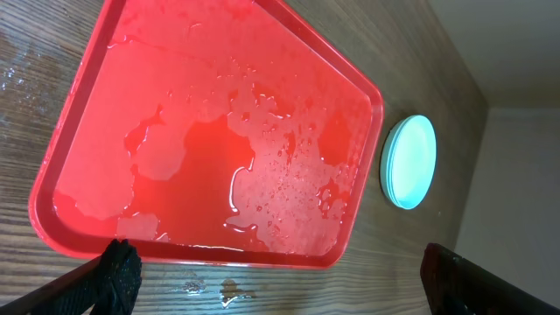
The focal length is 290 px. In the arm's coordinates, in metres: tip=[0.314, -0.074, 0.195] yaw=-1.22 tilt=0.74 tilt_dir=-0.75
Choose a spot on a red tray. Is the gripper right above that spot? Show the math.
Red tray: at (208, 157)
Going straight down, the gripper lands at: (133, 168)
Error right in the picture ≈ 0.073 m
Error up in the picture ≈ 0.005 m
Picture right, in the arm's axes = (cos(yaw), sin(yaw)) = (cos(-1.22), sin(-1.22)) = (0.344, -0.939)
Picture up, in the arm's axes = (-sin(yaw), cos(yaw)) = (0.939, 0.344)
Move = error right × picture right + error up × picture up = 0.073 × (0.344, -0.939) + 0.005 × (0.939, 0.344) = (0.030, -0.067) m
New position = tip + move = (0.314, -0.074) + (0.030, -0.067) = (0.344, -0.141) m
Length of the move = √(0.030² + (-0.067)²) = 0.073 m
Lined up (within 0.02 m)? 0.073 ≥ 0.02, so no
